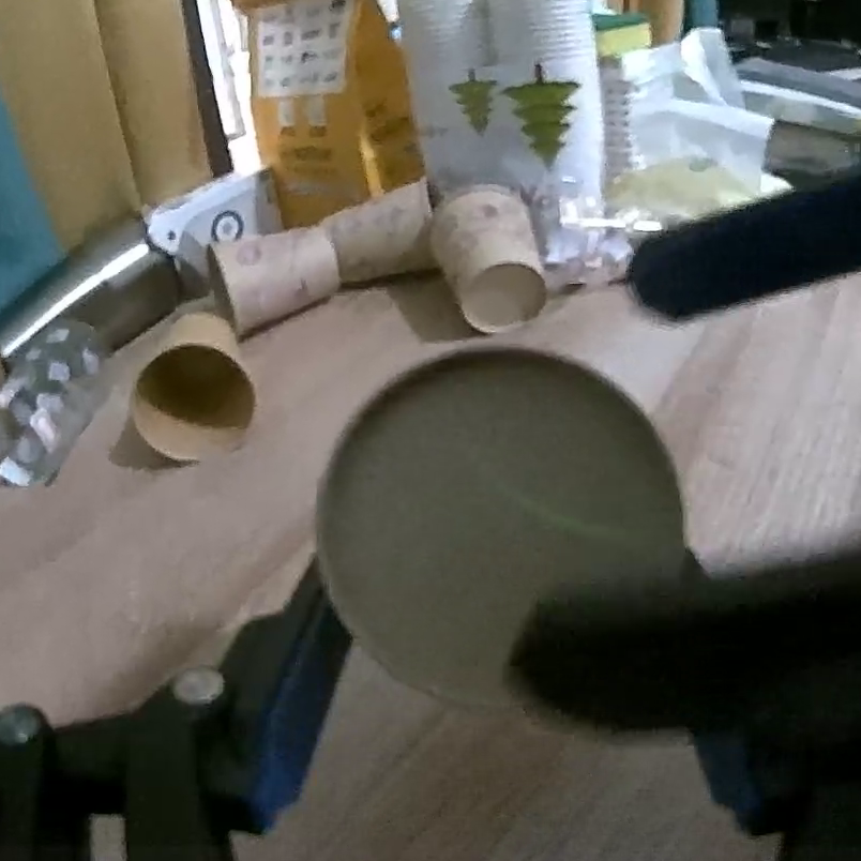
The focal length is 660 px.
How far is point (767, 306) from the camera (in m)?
0.41
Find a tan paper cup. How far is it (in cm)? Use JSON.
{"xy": [270, 278], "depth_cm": 42.0}
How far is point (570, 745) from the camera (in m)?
0.20
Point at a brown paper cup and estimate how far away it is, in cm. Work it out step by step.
Pixel: (484, 236)
Opposite edges: (444, 273), (536, 245)
Apparent size = sqrt((536 - 444)^2 + (273 - 245)^2) = 96 px
Physical size: about 5.9 cm
Distance from the camera = focal length * physical size / apparent size = 660 * 5.9 / 96 = 40.6 cm
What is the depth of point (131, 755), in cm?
6.1
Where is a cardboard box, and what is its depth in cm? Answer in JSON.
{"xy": [330, 90], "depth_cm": 45.4}
